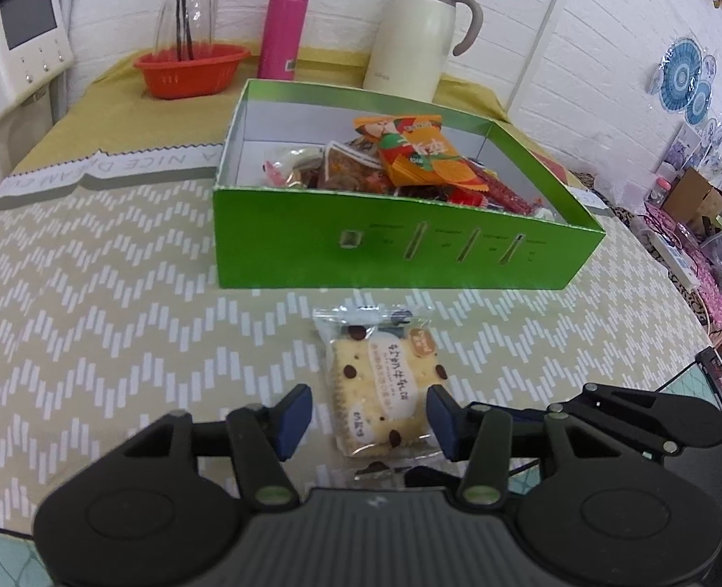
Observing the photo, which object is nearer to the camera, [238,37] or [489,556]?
[489,556]

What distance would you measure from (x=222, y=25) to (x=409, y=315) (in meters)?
0.608

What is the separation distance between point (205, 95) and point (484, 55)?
1.871ft

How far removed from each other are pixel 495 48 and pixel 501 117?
0.166 m

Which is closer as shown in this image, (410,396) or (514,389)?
(410,396)

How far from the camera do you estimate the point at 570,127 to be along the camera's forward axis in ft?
2.573

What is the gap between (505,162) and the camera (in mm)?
346

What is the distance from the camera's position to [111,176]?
25.1cm

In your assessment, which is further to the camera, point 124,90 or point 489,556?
point 124,90

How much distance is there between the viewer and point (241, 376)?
164 millimetres

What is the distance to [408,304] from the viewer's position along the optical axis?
22.2 cm

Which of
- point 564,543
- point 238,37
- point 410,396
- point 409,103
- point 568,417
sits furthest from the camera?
point 238,37

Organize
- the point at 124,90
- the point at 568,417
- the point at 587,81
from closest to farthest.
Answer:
the point at 568,417, the point at 124,90, the point at 587,81

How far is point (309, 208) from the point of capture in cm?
16.8

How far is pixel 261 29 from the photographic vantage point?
1.570 ft

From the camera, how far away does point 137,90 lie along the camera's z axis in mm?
409

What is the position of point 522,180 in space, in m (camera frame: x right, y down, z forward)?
(0.163, -0.116, 0.321)

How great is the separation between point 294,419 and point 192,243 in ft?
0.520

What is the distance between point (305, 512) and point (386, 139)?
0.237 meters

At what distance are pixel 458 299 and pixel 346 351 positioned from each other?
10.4 centimetres

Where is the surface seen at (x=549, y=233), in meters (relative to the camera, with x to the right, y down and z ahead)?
(0.127, -0.042, 0.213)

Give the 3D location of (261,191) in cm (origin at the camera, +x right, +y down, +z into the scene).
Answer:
(-4.6, -4.7, 15.5)

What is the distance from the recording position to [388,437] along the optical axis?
14.5 cm
